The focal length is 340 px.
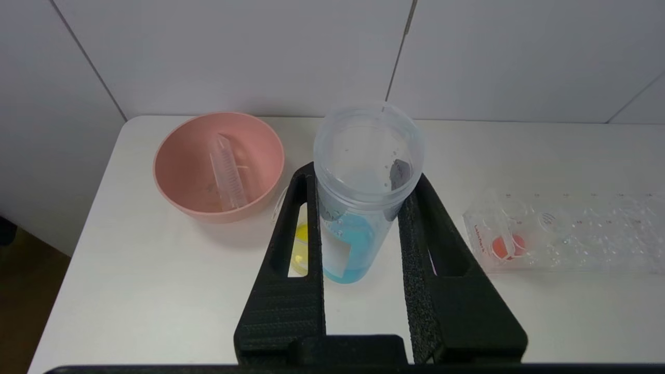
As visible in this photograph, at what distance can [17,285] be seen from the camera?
1019mm

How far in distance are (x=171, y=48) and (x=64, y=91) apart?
6.97 inches

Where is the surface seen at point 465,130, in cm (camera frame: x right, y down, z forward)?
(22.3, -8.9, 54.6)

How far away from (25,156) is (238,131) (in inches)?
16.53

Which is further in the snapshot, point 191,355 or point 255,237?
point 255,237

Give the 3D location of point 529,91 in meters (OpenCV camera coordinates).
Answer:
(0.308, -0.143, 0.511)

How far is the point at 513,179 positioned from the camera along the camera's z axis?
1.641ft

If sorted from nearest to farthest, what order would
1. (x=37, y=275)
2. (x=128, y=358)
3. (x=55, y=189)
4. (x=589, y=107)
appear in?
(x=128, y=358) → (x=589, y=107) → (x=55, y=189) → (x=37, y=275)

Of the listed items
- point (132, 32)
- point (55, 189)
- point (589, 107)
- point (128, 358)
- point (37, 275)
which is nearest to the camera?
point (128, 358)

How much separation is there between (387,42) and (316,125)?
6.61 inches

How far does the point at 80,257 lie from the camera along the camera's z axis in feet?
1.327

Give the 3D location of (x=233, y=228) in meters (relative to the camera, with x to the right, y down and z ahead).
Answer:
(-0.126, 0.058, 0.439)

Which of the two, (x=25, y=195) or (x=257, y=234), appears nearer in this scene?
(x=257, y=234)

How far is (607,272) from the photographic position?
43.1 cm

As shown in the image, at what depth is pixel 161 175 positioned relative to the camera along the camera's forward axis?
0.386m

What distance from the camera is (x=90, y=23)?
382 millimetres

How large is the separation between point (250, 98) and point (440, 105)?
294 mm

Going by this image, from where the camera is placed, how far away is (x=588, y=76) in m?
0.491

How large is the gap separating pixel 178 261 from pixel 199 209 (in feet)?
0.224

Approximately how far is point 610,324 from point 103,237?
630mm

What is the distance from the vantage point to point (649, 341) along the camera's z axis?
1.279 feet

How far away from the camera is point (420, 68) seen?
1.522 ft
